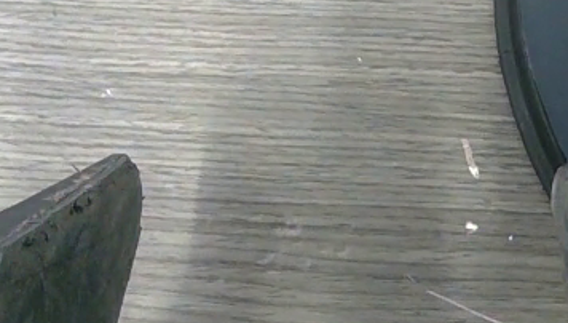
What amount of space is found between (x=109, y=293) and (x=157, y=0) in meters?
0.094

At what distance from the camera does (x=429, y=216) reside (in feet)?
0.581

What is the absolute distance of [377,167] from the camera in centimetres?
18.1

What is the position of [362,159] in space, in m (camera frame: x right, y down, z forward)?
(0.021, -0.001, 0.182)

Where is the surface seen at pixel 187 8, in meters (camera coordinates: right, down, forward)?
(-0.027, -0.044, 0.197)

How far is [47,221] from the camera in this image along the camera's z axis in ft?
0.364

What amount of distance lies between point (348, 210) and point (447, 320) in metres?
0.037

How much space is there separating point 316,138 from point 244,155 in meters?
0.020

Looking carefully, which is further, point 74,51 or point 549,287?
point 74,51

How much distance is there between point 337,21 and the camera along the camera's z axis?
191 millimetres

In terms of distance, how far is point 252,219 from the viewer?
0.183 metres

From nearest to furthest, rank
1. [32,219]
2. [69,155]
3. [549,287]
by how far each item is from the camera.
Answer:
[32,219] → [549,287] → [69,155]

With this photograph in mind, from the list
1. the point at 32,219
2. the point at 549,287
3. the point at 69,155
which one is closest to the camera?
the point at 32,219

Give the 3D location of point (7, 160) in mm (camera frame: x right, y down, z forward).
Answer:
(-74, -1, 195)

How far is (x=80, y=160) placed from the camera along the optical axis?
19.3 cm

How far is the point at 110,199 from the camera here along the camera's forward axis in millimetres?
137

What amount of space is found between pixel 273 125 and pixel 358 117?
0.023 metres

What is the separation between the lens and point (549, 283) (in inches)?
6.68

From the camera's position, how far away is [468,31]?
0.607 ft

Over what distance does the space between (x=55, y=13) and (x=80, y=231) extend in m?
0.101

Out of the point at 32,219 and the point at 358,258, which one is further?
the point at 358,258

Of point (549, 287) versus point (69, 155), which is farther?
point (69, 155)

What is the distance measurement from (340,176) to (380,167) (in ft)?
0.035
